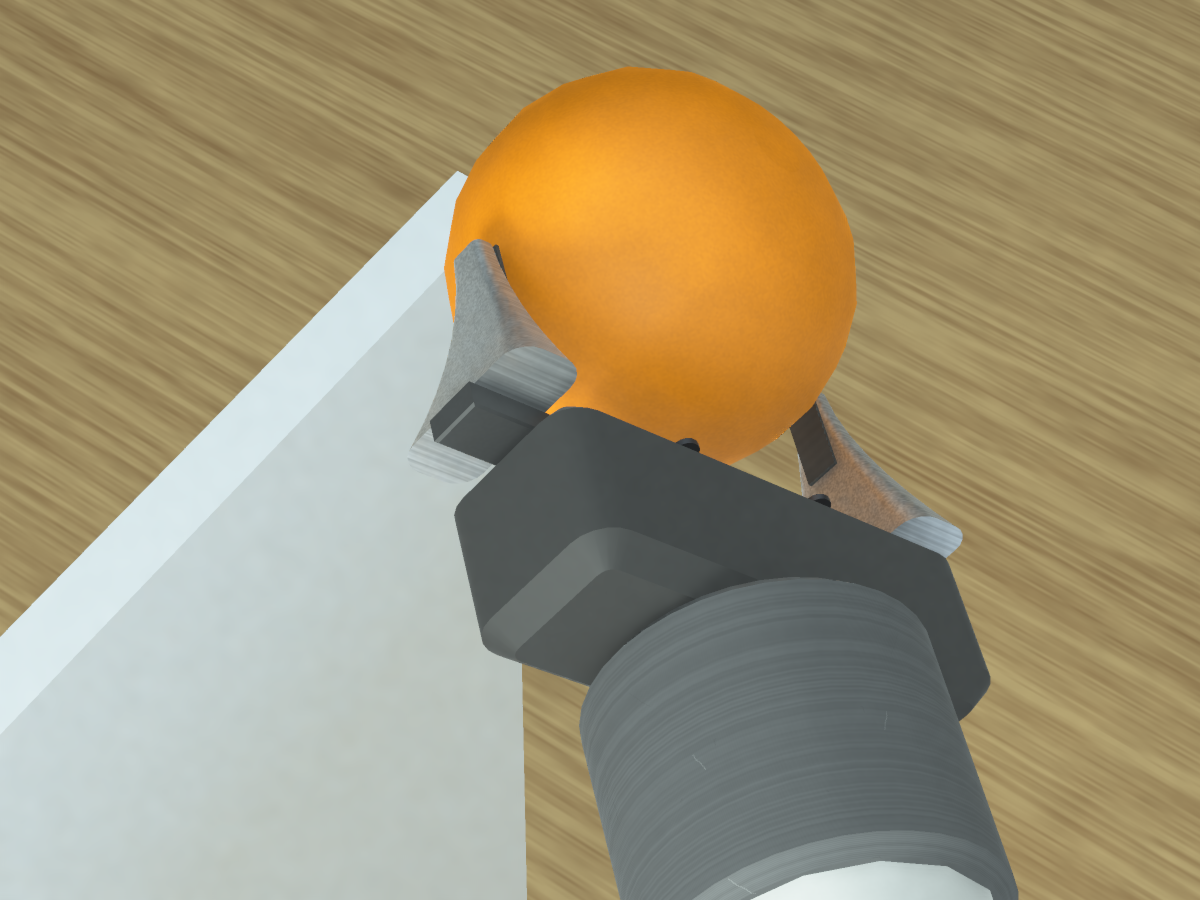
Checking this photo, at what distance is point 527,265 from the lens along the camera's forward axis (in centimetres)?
54.1

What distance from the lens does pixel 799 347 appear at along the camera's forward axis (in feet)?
1.800

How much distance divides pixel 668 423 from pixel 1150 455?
1261 millimetres

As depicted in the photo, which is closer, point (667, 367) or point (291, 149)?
point (667, 367)

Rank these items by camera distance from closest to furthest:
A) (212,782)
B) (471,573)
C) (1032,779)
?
1. (471,573)
2. (212,782)
3. (1032,779)

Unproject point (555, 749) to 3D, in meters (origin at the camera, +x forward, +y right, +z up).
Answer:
(1.637, -0.026, -0.172)

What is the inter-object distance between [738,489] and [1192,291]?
1.379 metres

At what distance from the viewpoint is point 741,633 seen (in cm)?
48.0

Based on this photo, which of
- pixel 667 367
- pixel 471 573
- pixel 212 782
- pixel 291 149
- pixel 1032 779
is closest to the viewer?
pixel 471 573

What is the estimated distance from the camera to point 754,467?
1.756 metres

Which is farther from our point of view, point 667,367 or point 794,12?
point 794,12

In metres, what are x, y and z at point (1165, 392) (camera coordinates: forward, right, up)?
(1.793, 0.355, 0.036)

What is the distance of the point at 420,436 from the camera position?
0.512m

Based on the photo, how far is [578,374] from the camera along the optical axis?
21.35 inches

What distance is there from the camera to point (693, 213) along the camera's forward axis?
536mm

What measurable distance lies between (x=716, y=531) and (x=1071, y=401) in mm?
1319

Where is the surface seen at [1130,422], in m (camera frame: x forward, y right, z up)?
(1.779, 0.330, 0.017)

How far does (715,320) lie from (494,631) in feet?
0.269

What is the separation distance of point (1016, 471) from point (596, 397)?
1240 mm

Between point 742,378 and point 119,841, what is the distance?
0.354 metres

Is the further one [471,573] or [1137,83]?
[1137,83]

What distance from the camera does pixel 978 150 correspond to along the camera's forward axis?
1.912 metres

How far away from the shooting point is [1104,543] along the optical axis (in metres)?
1.725
